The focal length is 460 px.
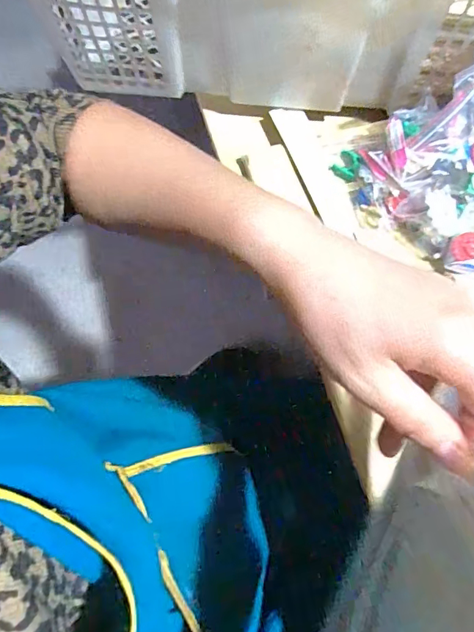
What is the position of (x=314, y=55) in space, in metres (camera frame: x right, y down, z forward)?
(0.072, -0.240, 0.383)

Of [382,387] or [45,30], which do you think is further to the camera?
[45,30]

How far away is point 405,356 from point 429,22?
0.30 meters

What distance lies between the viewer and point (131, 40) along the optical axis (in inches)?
14.77

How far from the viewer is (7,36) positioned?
0.39 m

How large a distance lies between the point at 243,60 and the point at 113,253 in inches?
36.35

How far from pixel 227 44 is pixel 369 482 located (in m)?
0.37

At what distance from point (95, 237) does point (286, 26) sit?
980 millimetres

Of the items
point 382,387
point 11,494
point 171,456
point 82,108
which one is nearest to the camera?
point 382,387

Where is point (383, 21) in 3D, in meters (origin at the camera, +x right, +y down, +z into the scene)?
(0.122, -0.244, 0.336)

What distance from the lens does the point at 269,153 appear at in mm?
503

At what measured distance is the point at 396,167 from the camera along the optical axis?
380 mm

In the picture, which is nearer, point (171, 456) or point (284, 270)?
point (284, 270)

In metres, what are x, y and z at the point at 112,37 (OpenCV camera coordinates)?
(-0.110, -0.244, 0.372)

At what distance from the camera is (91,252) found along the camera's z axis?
125.3cm

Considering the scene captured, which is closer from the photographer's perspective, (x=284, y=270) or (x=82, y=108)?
(x=284, y=270)

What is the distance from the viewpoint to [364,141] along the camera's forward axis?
17.01 inches

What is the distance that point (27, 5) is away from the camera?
0.35 meters

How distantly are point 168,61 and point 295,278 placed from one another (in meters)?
0.30

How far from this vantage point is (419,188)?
378mm

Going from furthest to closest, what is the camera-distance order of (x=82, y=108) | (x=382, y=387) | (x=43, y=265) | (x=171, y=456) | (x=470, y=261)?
(x=43, y=265) > (x=171, y=456) > (x=470, y=261) > (x=82, y=108) > (x=382, y=387)

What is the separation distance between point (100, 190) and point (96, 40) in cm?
20.3

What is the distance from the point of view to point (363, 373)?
0.21 metres
